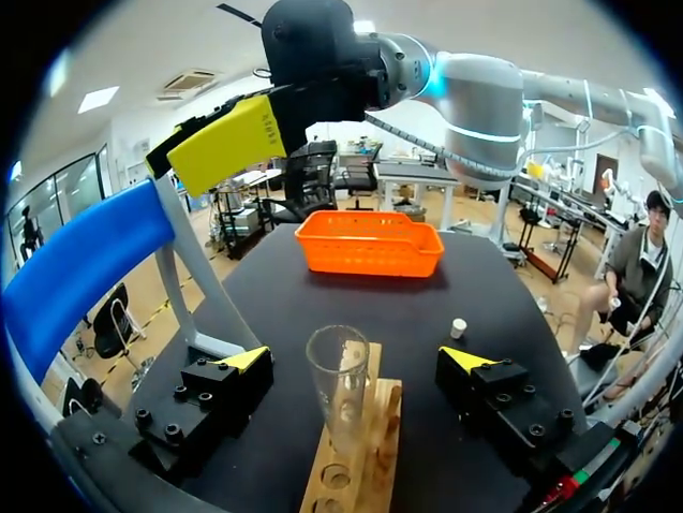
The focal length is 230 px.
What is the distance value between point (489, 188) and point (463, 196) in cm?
457.8

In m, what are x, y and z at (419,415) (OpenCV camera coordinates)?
(0.090, 0.187, 0.209)

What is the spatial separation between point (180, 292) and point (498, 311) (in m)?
0.526

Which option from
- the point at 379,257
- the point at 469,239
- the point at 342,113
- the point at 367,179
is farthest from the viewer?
the point at 367,179

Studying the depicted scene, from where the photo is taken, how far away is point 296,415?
0.220m

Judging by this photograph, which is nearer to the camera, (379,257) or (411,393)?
(411,393)

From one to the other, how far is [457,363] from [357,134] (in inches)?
204.63

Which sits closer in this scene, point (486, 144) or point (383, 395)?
point (486, 144)

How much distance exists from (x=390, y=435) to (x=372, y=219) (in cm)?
46.3

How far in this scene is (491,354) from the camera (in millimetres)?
266

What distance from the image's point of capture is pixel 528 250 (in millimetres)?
1858

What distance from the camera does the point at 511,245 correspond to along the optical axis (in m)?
1.892

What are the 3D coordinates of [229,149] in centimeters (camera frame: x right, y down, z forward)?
(-3.8, -3.7, 6.5)

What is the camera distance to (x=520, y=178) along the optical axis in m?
3.570

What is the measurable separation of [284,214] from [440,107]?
5.216 feet

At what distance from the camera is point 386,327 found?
0.341 meters

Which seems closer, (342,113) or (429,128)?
(342,113)

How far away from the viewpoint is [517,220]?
116.53 inches

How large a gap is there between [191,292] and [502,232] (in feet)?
10.210

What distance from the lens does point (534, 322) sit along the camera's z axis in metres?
0.300

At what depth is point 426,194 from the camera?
4.025 m

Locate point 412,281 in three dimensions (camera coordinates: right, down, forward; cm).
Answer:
(14.2, 5.0, 44.0)

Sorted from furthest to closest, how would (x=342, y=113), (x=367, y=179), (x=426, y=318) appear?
(x=367, y=179) → (x=426, y=318) → (x=342, y=113)
